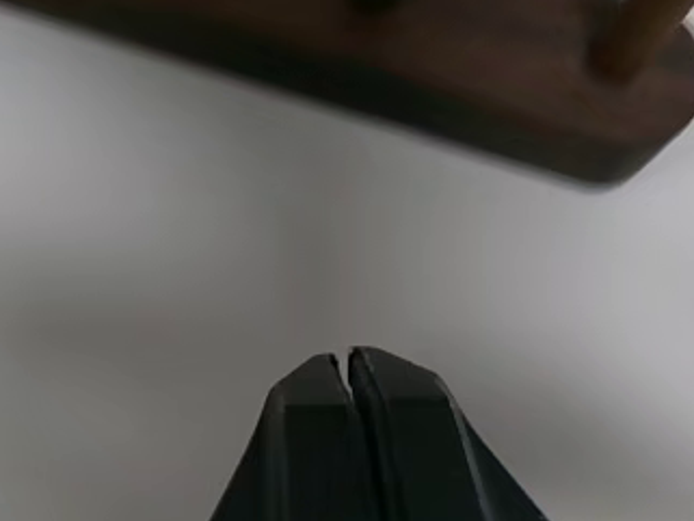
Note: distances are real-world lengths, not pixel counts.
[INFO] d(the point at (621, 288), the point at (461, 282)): 2.7cm
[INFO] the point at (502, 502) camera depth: 7.1cm
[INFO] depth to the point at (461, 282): 14.9cm
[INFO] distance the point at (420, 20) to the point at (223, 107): 3.8cm
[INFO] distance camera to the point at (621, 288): 15.1cm
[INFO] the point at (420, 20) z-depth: 15.4cm
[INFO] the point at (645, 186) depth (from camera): 15.7cm
